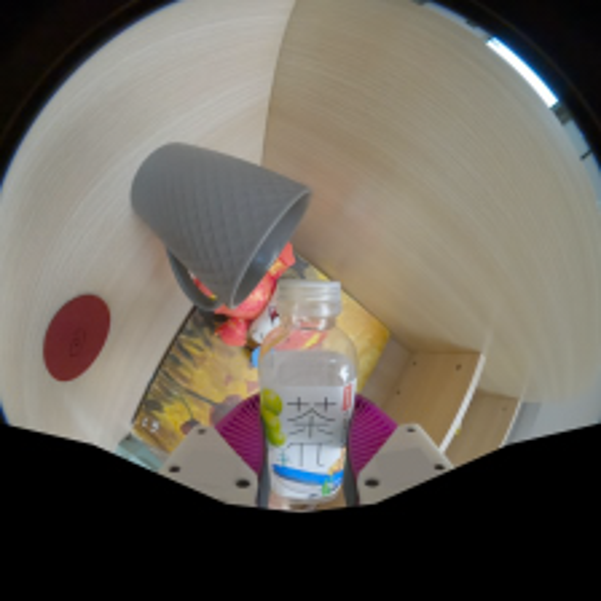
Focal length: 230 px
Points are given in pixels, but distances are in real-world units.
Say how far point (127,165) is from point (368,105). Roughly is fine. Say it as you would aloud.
one hundred eighty-six millimetres
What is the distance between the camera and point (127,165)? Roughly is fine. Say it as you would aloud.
ninety-five millimetres
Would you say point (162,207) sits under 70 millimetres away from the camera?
no
